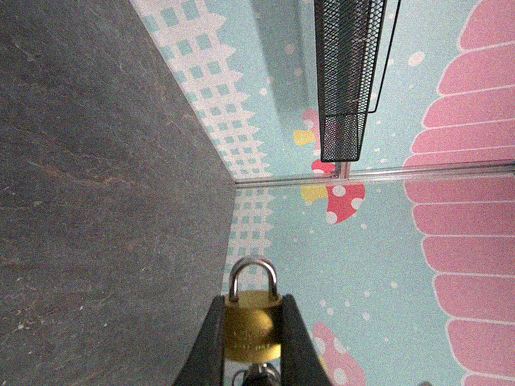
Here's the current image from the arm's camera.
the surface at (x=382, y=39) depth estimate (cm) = 43.7
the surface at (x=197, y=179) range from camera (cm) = 60.3
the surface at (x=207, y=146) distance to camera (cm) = 66.3
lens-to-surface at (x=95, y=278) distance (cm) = 31.1
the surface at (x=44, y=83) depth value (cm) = 25.4
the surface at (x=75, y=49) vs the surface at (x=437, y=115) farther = surface at (x=437, y=115)
